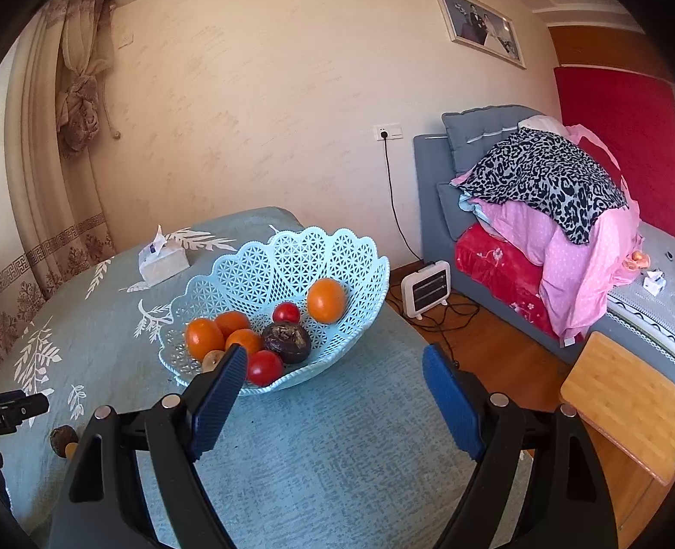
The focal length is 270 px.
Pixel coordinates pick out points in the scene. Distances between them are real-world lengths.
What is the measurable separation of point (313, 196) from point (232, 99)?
25.38 inches

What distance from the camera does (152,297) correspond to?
35.8 centimetres

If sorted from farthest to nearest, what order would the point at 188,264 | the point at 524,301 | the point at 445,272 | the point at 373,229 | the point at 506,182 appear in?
the point at 373,229 → the point at 445,272 → the point at 506,182 → the point at 524,301 → the point at 188,264

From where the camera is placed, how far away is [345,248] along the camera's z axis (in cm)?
27.8

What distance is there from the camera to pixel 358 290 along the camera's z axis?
0.248m

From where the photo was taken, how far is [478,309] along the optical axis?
1288 mm

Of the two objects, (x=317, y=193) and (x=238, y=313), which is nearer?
(x=238, y=313)

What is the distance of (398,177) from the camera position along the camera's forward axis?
1.428 meters

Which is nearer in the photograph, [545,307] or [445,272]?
[545,307]

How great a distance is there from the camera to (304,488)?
11.4 cm

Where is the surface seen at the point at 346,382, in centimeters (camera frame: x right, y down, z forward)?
(0.7, 8.0, 18.5)

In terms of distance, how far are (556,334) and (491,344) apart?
1.096ft

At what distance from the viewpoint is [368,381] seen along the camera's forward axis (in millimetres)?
181

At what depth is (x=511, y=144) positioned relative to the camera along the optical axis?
1.110 m

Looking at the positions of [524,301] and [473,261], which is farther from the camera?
[473,261]

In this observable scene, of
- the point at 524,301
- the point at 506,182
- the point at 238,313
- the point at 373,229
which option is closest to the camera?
the point at 238,313

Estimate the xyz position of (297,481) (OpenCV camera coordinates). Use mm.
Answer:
(-23, 121, 119)

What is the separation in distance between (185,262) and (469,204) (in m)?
1.297

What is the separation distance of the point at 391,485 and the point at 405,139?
5.152ft

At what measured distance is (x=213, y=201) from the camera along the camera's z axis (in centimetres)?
111.5

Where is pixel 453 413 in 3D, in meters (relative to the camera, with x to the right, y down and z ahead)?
(0.040, 0.047, 0.075)

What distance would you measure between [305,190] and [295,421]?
4.031 feet

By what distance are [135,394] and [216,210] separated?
109.8cm
